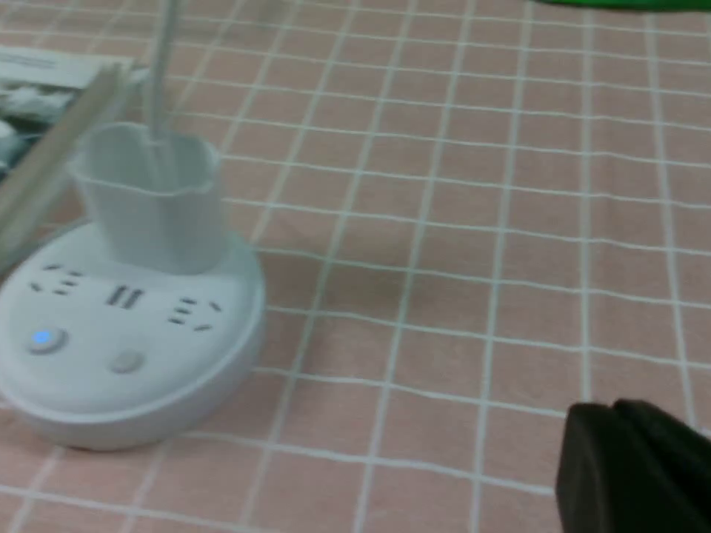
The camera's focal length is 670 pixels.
In this picture, how far from the camera is the round blue button seen at column 41, row 339?
A: 30.3 cm
B: 76.4 cm
C: 48.1 cm

A

Distance of the surface at column 563, row 378 from the lens?
A: 82.3 cm
B: 32.7 cm
C: 51.9 cm

B

Can you tell how far the surface at column 31, row 167 is from the camera?
A: 68.6 cm
B: 37.8 cm

B

